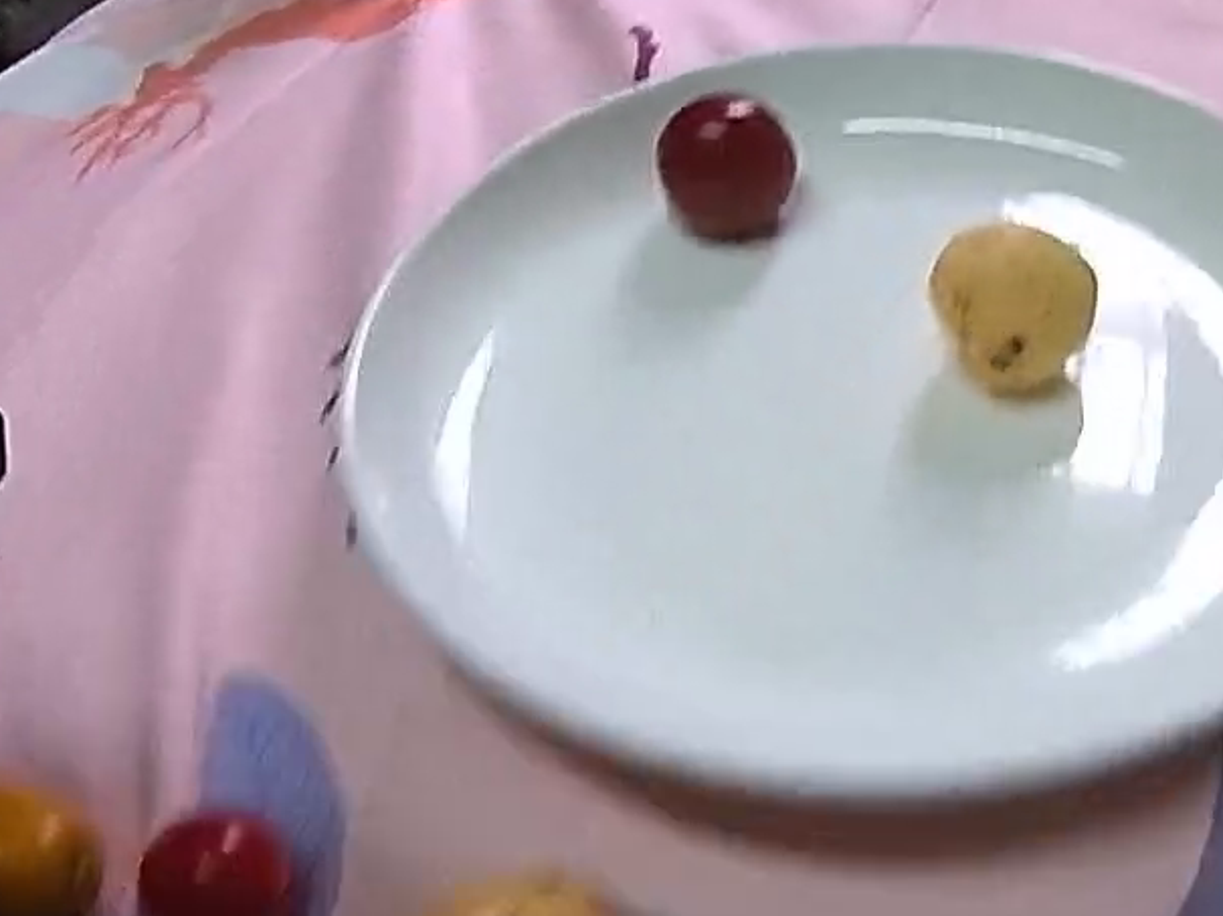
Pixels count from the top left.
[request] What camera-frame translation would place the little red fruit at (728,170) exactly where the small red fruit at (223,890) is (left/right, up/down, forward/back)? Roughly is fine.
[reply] 95 millimetres to the left, 172 millimetres down and 103 millimetres back
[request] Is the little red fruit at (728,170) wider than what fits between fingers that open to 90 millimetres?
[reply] No
